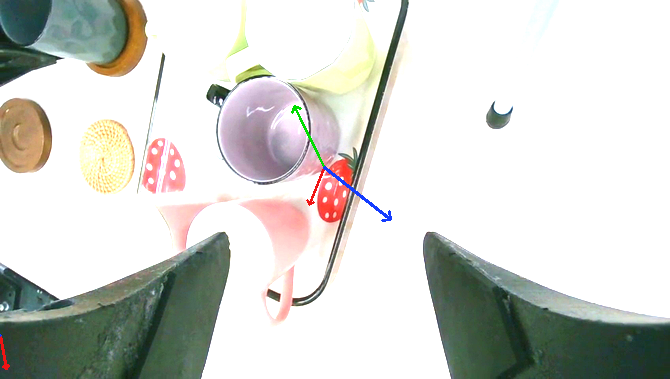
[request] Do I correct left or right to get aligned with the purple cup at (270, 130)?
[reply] Left for the purple cup at (270, 130).
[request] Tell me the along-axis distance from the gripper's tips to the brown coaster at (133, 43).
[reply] Approximately 32.6 cm.
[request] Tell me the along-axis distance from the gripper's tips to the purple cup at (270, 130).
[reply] 19.9 cm.
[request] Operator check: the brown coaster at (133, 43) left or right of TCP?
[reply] Should be left.
